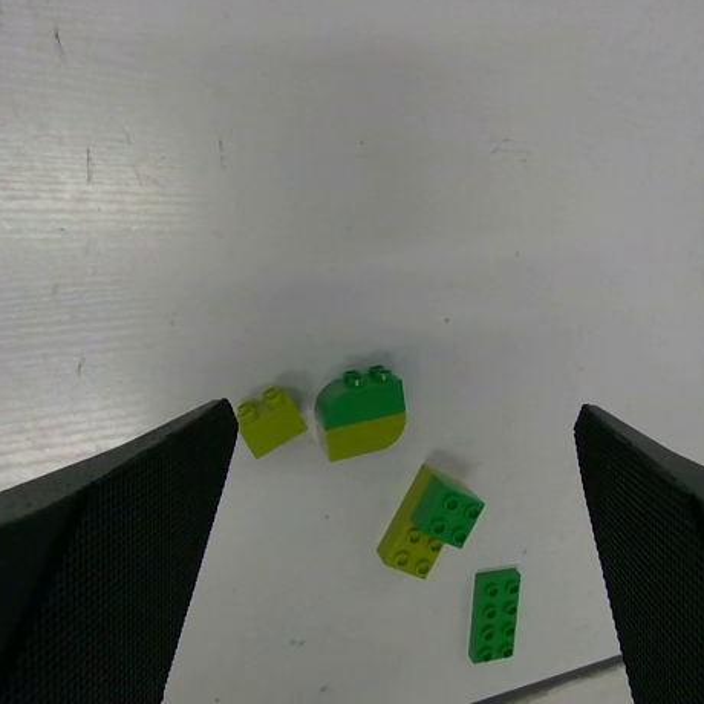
Prompt: How far does the long dark green lego seen at x=495, y=588 lie from the point of view of this shot?
A) 1846 mm B) 1118 mm C) 410 mm D) 677 mm
Response: C)

Prompt: Can you estimate how long the long dark green lego seen at x=495, y=588 is?
A) 28 mm B) 42 mm C) 64 mm D) 96 mm
Response: C)

Prompt: How long would a straight line from the long dark green lego seen at x=495, y=588 to the yellow-green lego seen at x=270, y=421 be?
A) 204 mm B) 344 mm
Response: A)

Prompt: please estimate depth for the yellow-green lego seen at x=270, y=421
A) 318 mm B) 76 mm C) 650 mm D) 156 mm
Response: A)

